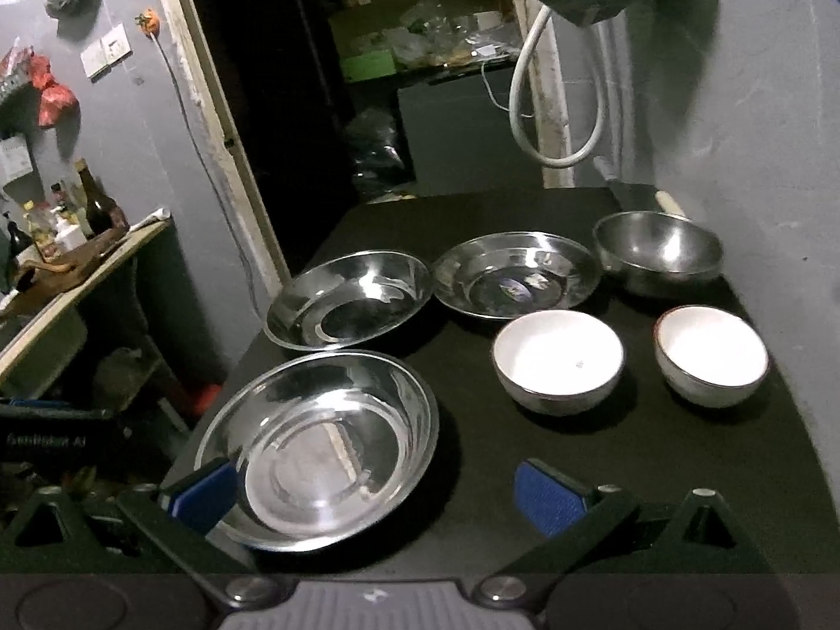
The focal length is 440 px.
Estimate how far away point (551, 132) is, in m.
0.74
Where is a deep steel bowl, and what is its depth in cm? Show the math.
Location: (349, 300)
Edges: (266, 334), (428, 269)
Apparent size = sqrt((428 - 266)^2 + (334 - 269)^2) = 175 px
Physical size: about 16.2 cm
Distance from the camera = focal length * physical size / apparent size = 440 * 16.2 / 175 = 40.7 cm
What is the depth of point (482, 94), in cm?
101.1
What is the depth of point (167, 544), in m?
0.06
